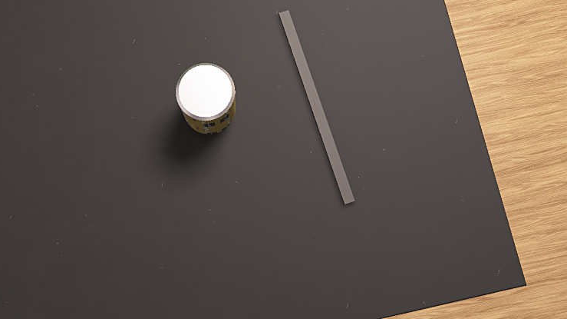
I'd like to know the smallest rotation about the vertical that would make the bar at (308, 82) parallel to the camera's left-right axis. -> 72°
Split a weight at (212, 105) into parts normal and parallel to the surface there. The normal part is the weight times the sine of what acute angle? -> 90°
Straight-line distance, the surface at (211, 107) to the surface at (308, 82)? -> 7 in
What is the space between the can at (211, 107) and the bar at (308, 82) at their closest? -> 4 in
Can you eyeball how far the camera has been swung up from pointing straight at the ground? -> 8°
